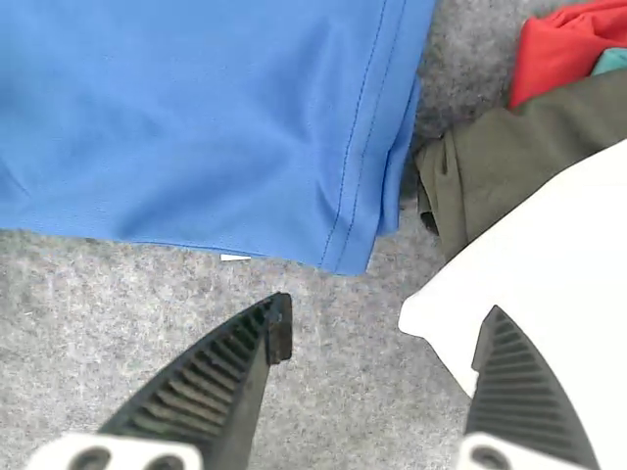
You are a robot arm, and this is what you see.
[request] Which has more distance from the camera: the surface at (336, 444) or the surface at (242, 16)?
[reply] surface at (336, 444)
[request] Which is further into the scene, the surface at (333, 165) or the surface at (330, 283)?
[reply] surface at (330, 283)
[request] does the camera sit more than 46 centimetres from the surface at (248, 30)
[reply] No.
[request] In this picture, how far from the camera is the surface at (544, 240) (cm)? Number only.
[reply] 15.6
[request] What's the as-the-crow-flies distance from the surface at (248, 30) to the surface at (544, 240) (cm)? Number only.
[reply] 14.4
